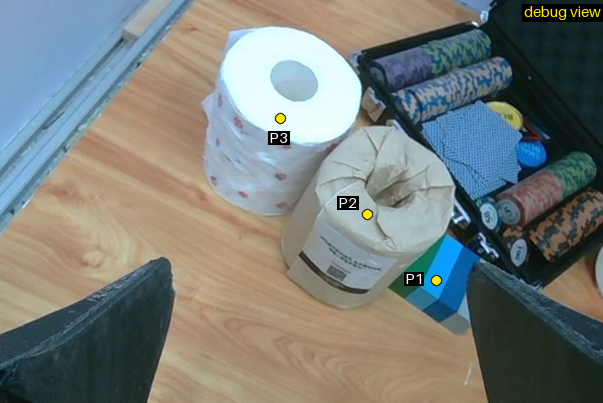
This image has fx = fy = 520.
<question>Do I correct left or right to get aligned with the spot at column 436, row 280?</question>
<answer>Hmm, right.</answer>
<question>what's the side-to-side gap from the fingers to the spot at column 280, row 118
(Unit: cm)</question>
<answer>Looks like 3.0cm to the left.</answer>
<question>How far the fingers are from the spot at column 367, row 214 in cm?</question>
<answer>It measures 20.2cm.</answer>
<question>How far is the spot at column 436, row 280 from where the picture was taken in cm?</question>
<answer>Somewhere near 44.2cm.</answer>
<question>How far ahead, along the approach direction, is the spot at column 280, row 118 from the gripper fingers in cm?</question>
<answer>That'd be 20.1cm.</answer>
